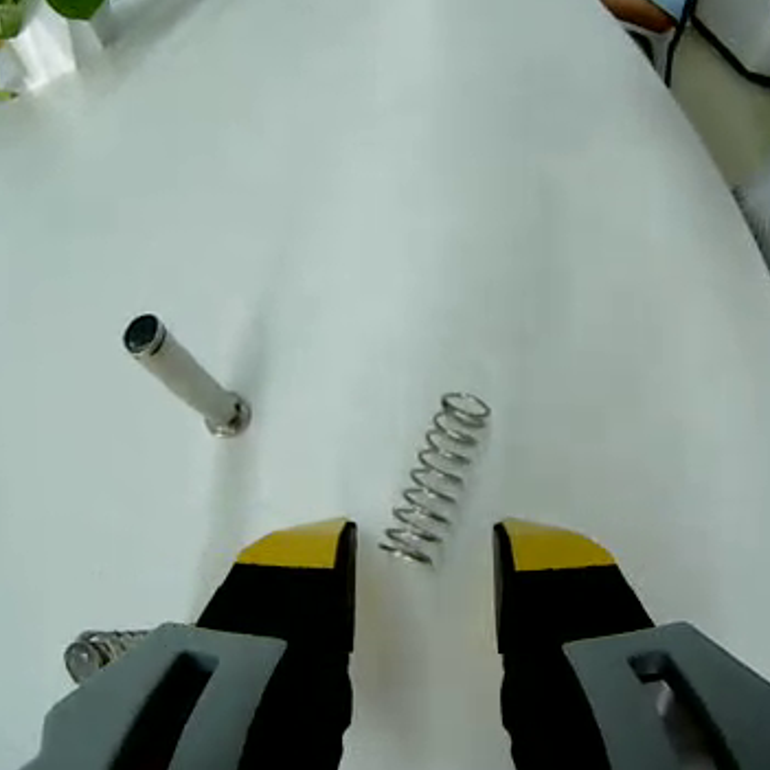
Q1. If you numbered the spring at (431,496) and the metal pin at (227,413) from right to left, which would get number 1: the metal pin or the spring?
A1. The spring

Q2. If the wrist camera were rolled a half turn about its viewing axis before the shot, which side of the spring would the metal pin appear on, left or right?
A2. Right

